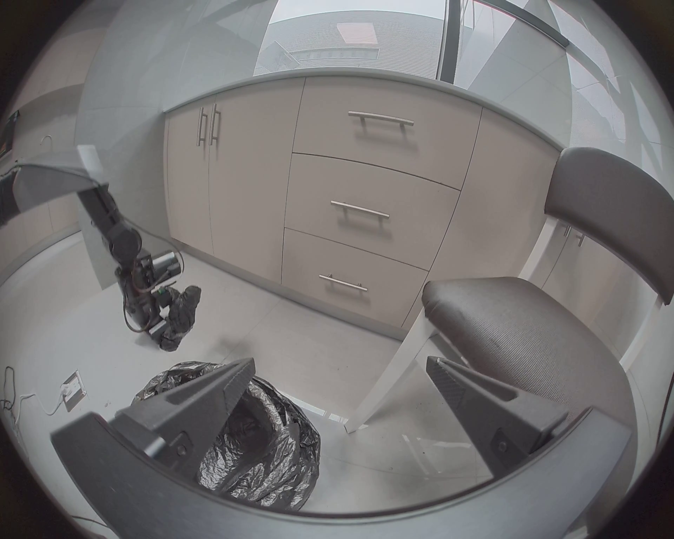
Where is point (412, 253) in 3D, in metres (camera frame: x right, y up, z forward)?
(0.201, 0.043, 0.467)

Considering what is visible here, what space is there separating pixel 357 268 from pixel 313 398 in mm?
391

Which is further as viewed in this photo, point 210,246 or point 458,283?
point 210,246

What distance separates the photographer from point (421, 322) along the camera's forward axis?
18.9 cm

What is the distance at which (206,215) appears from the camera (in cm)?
64.1

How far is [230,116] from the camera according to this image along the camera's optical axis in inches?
17.06

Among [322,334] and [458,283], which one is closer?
[458,283]

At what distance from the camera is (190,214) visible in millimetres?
672

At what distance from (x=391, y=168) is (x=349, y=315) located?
0.525 meters

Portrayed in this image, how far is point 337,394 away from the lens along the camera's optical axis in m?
0.454

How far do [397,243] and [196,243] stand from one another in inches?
35.01

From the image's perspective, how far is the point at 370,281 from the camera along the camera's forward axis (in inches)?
21.30

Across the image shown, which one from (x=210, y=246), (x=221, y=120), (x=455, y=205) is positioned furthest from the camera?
(x=210, y=246)

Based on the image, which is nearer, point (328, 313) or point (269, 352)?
point (269, 352)

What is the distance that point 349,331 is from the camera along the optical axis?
67.6cm

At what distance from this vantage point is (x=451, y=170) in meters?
0.349

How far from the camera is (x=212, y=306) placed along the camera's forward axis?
623mm

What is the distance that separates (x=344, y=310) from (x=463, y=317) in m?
0.580

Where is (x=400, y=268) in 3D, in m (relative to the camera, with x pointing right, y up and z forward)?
(0.176, 0.003, 0.496)

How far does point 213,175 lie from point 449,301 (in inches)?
31.08

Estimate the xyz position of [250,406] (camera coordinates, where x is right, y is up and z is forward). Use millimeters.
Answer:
(-137, -214, 226)

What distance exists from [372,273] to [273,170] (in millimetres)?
423

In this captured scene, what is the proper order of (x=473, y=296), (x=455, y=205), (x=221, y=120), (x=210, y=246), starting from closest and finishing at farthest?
(x=473, y=296), (x=455, y=205), (x=221, y=120), (x=210, y=246)
